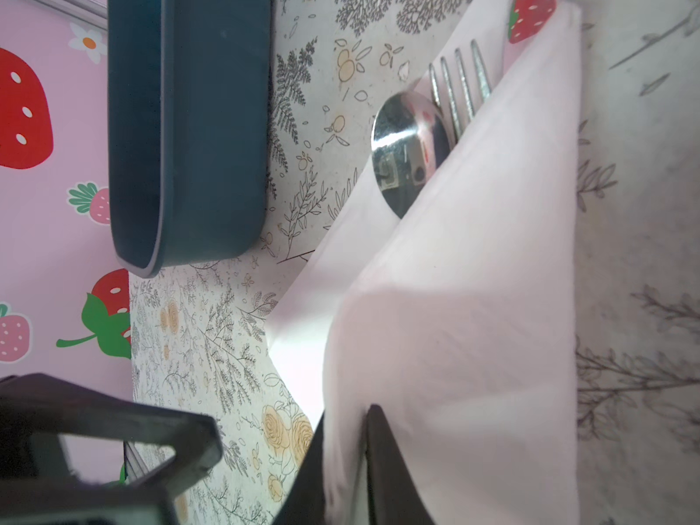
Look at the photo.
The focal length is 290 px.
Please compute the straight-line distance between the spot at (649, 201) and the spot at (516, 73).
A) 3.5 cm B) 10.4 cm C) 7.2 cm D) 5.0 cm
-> D
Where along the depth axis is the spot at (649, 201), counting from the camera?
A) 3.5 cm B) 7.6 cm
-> B
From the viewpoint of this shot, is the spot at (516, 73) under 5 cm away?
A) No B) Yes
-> A
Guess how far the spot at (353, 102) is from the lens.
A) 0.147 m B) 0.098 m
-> A
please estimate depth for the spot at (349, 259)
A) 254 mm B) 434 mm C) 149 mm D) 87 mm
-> C
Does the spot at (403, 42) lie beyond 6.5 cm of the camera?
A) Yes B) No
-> A
